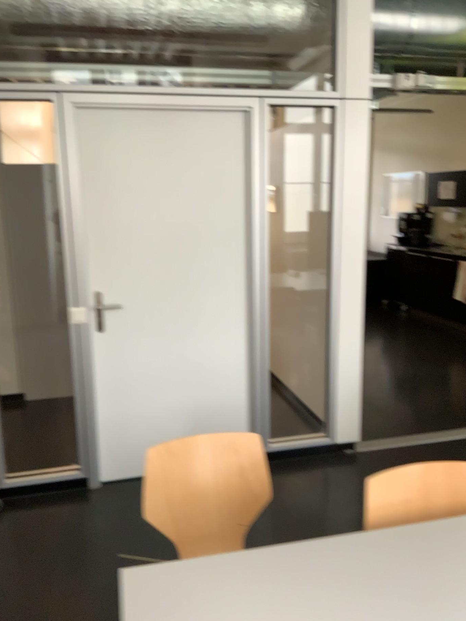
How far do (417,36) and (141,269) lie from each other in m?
2.34

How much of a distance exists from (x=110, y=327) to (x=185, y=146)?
1072 mm

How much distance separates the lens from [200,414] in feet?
10.8

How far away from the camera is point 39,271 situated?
4.39 metres

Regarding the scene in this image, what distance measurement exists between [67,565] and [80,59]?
2.66 meters

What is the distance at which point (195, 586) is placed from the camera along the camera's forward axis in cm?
131

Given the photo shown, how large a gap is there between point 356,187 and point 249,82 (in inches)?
37.2

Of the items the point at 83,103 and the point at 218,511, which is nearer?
the point at 218,511

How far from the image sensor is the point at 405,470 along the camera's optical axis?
5.49ft

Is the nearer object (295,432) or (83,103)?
(83,103)

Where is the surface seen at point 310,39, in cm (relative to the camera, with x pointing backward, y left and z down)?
(-330, -47, -165)

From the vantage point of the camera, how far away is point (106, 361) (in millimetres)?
3077

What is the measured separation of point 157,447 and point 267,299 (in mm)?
2919

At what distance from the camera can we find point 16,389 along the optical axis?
453 centimetres

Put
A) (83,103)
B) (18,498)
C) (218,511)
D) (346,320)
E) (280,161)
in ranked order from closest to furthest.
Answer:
(218,511) < (83,103) < (18,498) < (346,320) < (280,161)

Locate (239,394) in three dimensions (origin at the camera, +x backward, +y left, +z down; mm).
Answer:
(-3313, -36, 503)

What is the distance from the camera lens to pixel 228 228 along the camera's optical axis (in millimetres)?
3107

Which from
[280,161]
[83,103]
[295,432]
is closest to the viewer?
[83,103]

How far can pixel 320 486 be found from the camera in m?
3.15

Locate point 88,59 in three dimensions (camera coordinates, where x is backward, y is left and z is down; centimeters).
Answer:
(-313, 83, -144)

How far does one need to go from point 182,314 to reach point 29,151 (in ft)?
6.80

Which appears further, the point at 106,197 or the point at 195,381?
the point at 195,381

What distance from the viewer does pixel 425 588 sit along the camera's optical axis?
1289 mm
